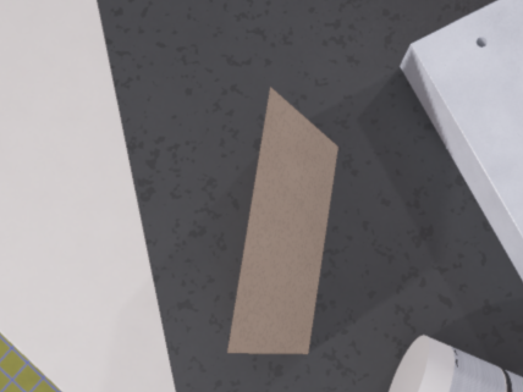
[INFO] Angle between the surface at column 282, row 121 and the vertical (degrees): 28
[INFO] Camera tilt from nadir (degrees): 12
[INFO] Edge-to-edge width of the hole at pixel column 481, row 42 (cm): 0.7
